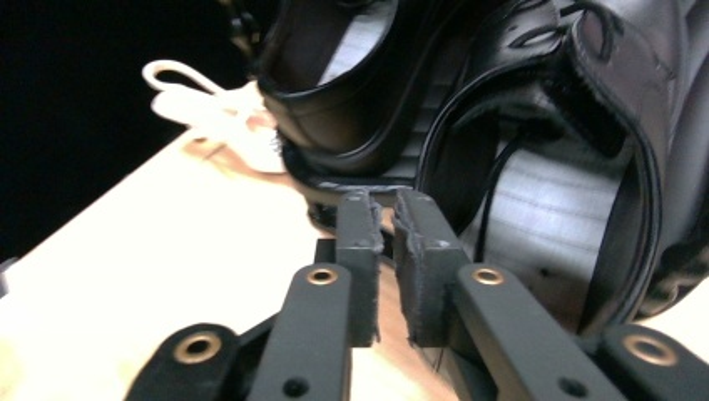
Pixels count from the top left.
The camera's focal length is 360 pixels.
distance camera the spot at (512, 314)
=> Somewhere near 6.1 cm.
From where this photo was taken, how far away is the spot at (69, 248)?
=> Somewhere near 40.9 cm.
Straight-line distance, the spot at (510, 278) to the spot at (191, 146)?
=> I get 48.8 cm.
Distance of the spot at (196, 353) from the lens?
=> I'd estimate 5.6 cm.
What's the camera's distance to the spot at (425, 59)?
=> Looks like 23.6 cm.
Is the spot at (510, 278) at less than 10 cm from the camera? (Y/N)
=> Y
